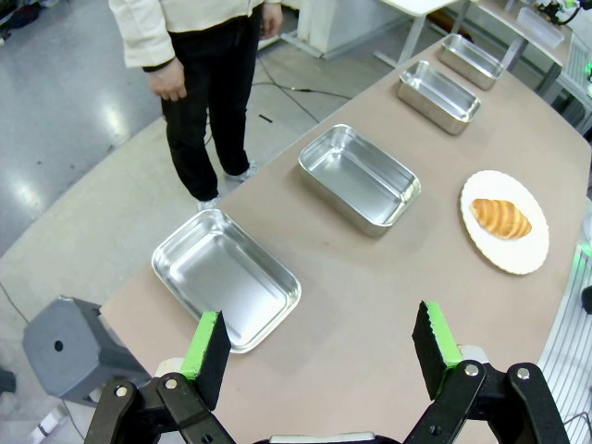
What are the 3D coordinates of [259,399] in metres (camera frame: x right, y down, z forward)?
(-0.058, 0.215, 0.410)

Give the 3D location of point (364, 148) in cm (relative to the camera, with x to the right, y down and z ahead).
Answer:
(10.9, -15.8, 56.5)

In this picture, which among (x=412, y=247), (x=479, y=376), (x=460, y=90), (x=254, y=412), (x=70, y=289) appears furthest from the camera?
(x=70, y=289)

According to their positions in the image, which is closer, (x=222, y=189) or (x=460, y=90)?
(x=460, y=90)

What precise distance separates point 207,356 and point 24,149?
2.241 meters

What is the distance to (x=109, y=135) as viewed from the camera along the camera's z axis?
158.3 centimetres

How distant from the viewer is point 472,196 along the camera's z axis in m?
0.586

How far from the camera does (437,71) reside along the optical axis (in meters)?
0.710

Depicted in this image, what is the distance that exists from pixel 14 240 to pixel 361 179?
1700mm

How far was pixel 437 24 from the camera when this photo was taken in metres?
2.506

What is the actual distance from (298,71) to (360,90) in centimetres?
42.5

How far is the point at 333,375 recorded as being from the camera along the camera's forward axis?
435 millimetres

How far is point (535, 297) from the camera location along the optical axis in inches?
20.50

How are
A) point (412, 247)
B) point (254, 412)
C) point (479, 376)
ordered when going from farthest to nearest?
point (412, 247) → point (254, 412) → point (479, 376)

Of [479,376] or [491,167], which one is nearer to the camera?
[479,376]

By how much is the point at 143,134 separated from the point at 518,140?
169.5 centimetres

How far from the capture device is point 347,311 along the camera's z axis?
477 millimetres

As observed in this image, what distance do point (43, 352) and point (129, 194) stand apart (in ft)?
3.456

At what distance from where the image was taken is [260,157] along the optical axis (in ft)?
5.440

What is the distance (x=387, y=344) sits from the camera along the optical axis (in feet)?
1.512

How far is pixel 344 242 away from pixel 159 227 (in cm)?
108.5

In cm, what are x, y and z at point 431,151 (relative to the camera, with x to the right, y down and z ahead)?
(26.5, -18.0, 63.6)
